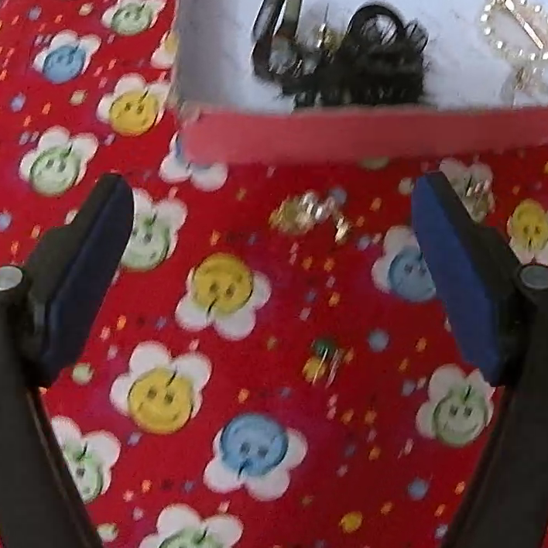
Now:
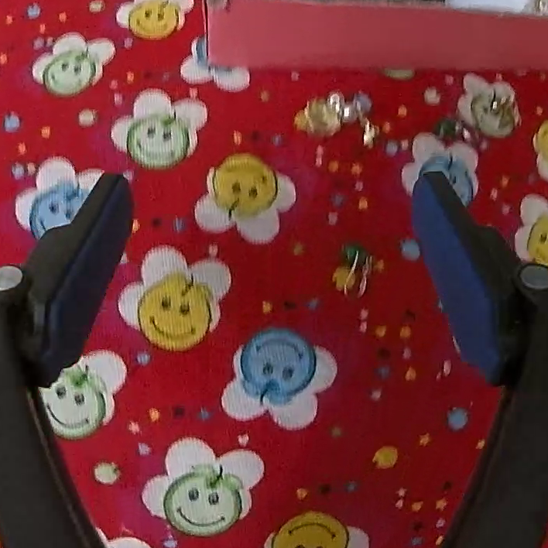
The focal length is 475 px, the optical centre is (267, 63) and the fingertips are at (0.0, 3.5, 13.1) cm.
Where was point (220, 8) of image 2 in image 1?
[192, 120]
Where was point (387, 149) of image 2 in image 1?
[359, 244]
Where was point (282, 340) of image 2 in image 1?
[258, 423]
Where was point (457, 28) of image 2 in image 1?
[432, 124]
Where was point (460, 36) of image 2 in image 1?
[435, 130]
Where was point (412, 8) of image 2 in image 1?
[383, 114]
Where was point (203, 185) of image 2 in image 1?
[183, 285]
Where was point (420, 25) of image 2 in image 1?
[395, 123]
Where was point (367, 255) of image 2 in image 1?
[336, 347]
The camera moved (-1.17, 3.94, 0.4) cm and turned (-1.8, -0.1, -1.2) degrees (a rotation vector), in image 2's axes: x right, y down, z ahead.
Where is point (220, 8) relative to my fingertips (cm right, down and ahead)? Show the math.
Match in image 1: (192, 120)
Lens distortion: small
With the camera's turn undone = (192, 120) rotated by (1.8, 0.1, 1.2) degrees = (192, 103)
Disparity in y = 103 − 8 = 95 px
Pixels from centre = 103 − 63 = 40 px
Depth = (focal length × move down − pixels from centre × move ahead) ÷ disparity = (475 × 3.94 − 40 × 0.4) ÷ 95 = (1871.5 − 16) ÷ 95 = 1855.5 ÷ 95 = 19.5 cm
Right of the camera = (x − centre x) × depth ÷ focal length = (220 − 267) × 19.5 ÷ 475 = -1.9 cm
Down from the camera = (y − centre y) × depth ÷ focal length = (8 − 63) × 19.5 ÷ 475 = -2.3 cm
Offset = (right, down, depth) − fingertips = (-1.9, -2.3, 19.5) − (0.0, 3.5, 13.1) = (-1.9, -5.8, 6.4) cm
Would the fingertips close on that exact spot? no
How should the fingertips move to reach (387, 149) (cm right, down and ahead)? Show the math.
Match in image 1: (359, 244)
Lens distortion: too large to triangulate
Depth ≈ 20.1 cm
Right of the camera ≈ 5.3 cm
Down from the camera ≈ 3.8 cm
Offset = (right, down, depth) − fingertips = (5.3, 3.8, 20.1) − (0.0, 3.5, 13.1) = (5.3, 0.3, 7.0) cm
Would the fingertips close on that exact spot? no
